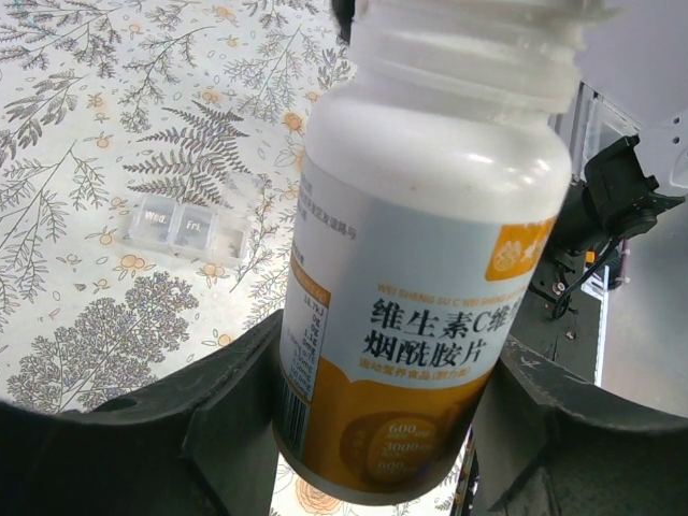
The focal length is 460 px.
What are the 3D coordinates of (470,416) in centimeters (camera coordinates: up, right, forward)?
(-3.6, 2.9, 10.3)

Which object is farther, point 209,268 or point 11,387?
point 209,268

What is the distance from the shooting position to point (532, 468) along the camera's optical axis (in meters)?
0.076

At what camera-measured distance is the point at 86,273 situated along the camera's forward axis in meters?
0.361

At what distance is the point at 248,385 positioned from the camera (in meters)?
0.097

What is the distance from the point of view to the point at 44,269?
353 millimetres

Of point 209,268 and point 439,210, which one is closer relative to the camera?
point 439,210

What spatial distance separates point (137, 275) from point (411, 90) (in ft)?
1.141

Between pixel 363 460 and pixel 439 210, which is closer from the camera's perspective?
pixel 439 210

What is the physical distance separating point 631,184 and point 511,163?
1.412 feet

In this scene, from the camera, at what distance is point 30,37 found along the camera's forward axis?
422mm

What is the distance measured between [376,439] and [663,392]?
57.3 cm

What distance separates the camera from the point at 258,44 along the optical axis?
50.6 centimetres

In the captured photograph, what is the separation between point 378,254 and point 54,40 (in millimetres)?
476

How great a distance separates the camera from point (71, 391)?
0.328 m

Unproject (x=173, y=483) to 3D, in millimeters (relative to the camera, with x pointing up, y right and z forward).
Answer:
(-31, -23, 65)

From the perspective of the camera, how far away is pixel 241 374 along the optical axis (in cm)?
9.4

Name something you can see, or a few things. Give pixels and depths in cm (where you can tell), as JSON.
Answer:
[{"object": "small clear compartment box", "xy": [188, 227]}, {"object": "pill bottle", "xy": [432, 214], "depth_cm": 7.1}]
